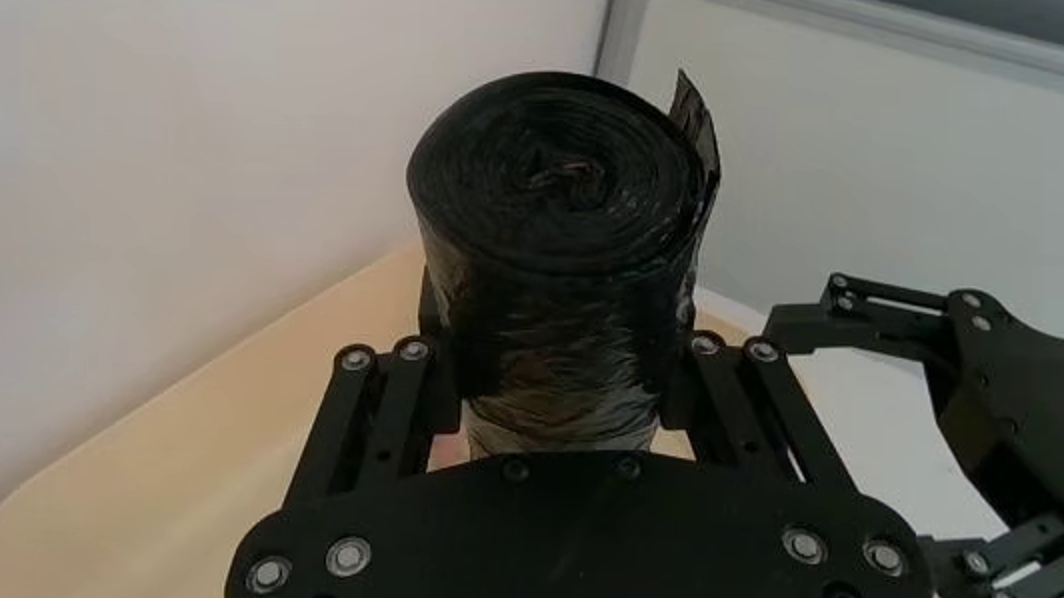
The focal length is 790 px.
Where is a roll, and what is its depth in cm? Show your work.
Location: (561, 197)
Edges: (429, 268), (694, 255)
Apparent span = sqrt((694 - 429)^2 + (268 - 255)^2) = 265 px
Physical span ≈ 4.7 cm
Depth = focal length * physical span / apparent span = 790 * 4.7 / 265 = 14.0 cm
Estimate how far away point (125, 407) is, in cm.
34.4
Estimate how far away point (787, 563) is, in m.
0.116
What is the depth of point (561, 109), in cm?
14.4
